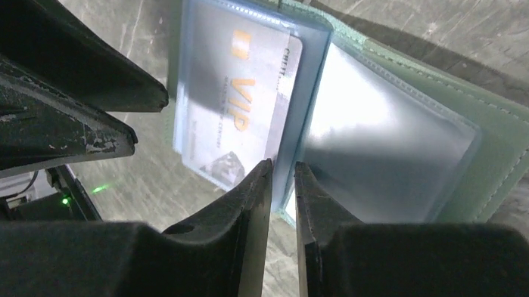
[request] does the gripper need to shift left to line up with the thin pale credit card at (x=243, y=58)
(Y/N)
[reply] Y.
[request] Estimate how far from the lens the thin pale credit card is. A rough figure will do.
[reply] 6 in.
[request] What lateral offset do the fingertips have to make up to be aligned with the card holder at (x=510, y=128)? A rough figure will do.
[reply] Right: 3 in.
